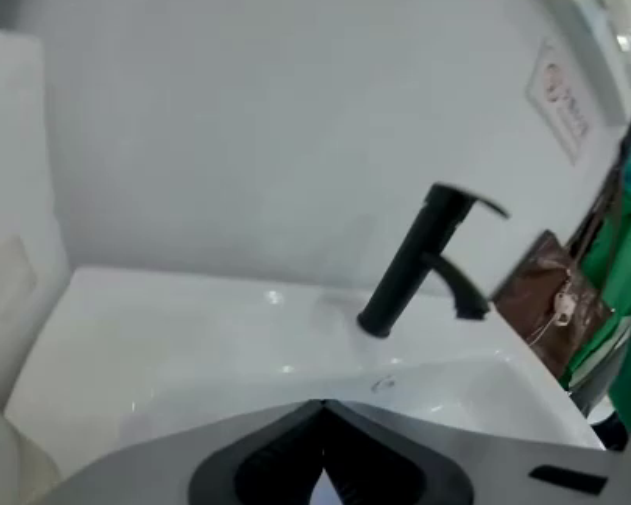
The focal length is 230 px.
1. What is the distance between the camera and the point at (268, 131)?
23.6 cm
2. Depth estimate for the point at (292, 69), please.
21.0 cm
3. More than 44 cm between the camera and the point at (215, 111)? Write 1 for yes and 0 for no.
0
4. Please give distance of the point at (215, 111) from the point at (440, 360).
39.3 cm
